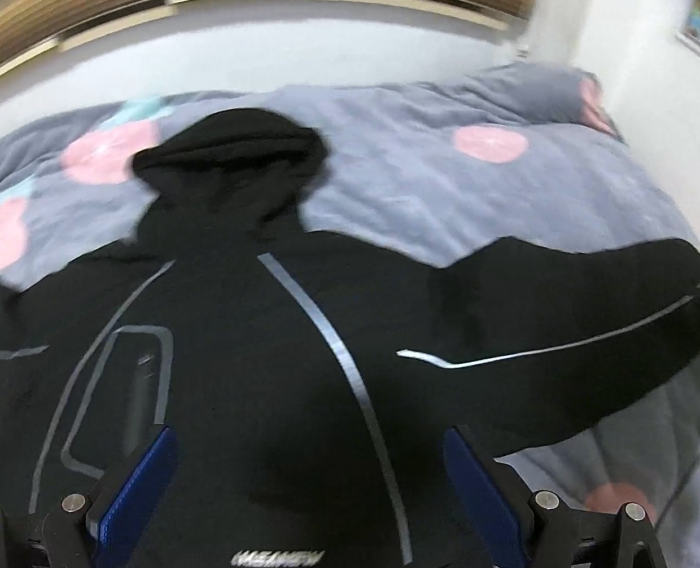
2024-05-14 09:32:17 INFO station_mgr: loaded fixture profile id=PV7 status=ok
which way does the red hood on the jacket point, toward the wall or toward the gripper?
Toward the wall, but the hood is black.
Of the two, the quilt at (433, 171) and the surface at (323, 300), which one is farther back?
The quilt at (433, 171)
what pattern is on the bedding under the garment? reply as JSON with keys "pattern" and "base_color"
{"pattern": "pink round spots", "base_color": "grey-blue"}
Estimate the distance from the camera to the whole jacket at (264, 396). Measure in millimeters. Roughly is fine.
297 mm
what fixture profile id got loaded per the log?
PV7
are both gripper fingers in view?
Yes, one finger shows at the lower left and one at the lower right.
